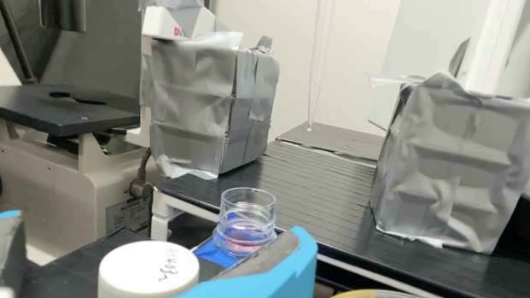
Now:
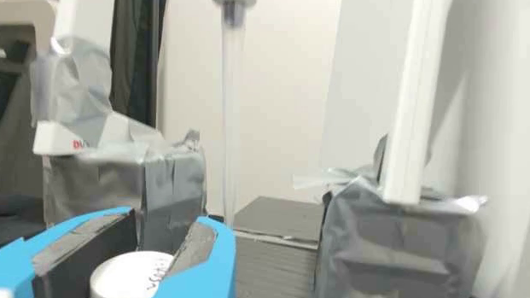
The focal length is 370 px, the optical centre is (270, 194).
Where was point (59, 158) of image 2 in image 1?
[160, 43]
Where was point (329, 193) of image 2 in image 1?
[408, 88]
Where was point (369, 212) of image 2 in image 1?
[448, 102]
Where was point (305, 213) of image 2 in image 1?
[353, 137]
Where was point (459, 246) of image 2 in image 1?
[525, 139]
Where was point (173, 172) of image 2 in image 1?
[256, 68]
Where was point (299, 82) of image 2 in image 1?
[354, 10]
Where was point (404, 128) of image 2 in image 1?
[494, 24]
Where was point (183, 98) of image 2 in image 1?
[232, 21]
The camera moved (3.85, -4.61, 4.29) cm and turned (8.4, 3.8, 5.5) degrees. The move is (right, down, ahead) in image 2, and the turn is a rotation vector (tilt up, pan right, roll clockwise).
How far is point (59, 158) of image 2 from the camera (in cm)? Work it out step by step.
Match in image 1: (160, 43)
Lens distortion: small
With the camera's turn undone = (160, 43) rotated by (-8.4, -3.8, -5.5) degrees = (127, 112)
Parallax in x = 127 - 59 = 68 px
Pixels from centre = 127 - 270 = -143 px
Depth = (focal length * move right - pixels from centre * move ahead) / parallax = (370 * 3.85 - (-143) * 4.29) / 68 = (1424.5 - (-613.47)) / 68 = 2037.97 / 68 = 30.0 cm
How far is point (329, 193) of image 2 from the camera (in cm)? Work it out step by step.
Match in image 1: (408, 88)
Lens distortion: small
With the camera's turn undone = (408, 88) rotated by (-8.4, -3.8, -5.5) degrees = (369, 135)
Parallax in y = 135 - 193 = -58 px
Pixels from centre = 135 - 194 = -59 px
Depth = (focal length * move down - pixels from centre * move ahead) / parallax = (370 * (-4.61) - (-59) * 4.29) / (-58) = (-1705.7 - (-253.11)) / (-58) = -1452.59 / (-58) = 25.0 cm
